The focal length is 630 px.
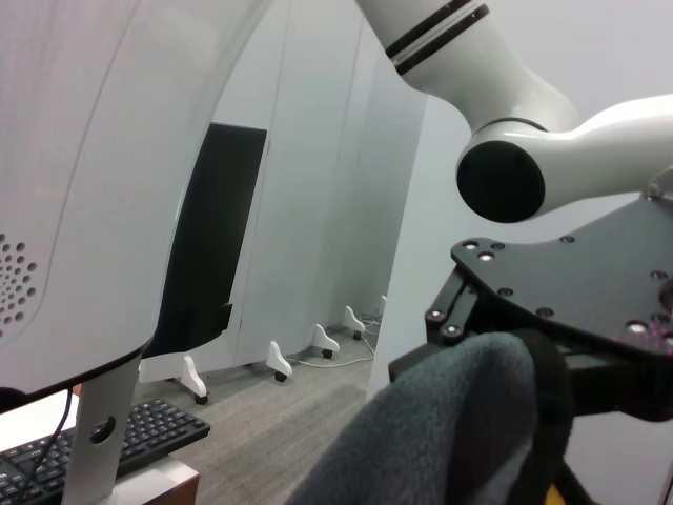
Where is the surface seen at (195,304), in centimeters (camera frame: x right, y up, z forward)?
(-22.6, -7.6, 96.8)

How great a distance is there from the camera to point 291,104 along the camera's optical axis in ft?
7.672

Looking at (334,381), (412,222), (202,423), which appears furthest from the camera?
(334,381)

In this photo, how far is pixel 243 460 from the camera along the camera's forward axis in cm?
196.1

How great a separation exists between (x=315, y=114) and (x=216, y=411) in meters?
1.174

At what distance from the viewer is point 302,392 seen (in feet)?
8.177

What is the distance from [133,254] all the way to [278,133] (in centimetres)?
207.9

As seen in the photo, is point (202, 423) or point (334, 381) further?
point (334, 381)

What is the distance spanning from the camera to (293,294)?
2708mm

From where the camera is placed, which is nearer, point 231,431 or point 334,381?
point 231,431

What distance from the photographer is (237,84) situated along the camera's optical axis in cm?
207.4

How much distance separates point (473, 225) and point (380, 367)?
246mm

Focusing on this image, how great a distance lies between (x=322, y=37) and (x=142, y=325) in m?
2.239

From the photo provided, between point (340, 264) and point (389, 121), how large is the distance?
0.713 metres

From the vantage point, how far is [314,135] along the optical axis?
251.8 centimetres

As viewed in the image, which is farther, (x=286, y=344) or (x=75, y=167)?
(x=286, y=344)

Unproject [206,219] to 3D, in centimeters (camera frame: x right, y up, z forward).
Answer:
(-20.5, 5.3, 95.3)

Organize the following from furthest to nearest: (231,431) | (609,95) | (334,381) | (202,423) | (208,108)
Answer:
1. (334,381)
2. (231,431)
3. (202,423)
4. (609,95)
5. (208,108)

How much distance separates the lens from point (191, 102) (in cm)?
29.6

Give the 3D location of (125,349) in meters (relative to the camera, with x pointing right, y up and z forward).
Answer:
(-0.104, -0.045, 0.305)

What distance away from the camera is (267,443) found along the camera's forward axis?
208.7 cm

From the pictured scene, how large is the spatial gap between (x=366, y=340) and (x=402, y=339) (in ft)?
7.830

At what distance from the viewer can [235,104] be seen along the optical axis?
209.0 cm
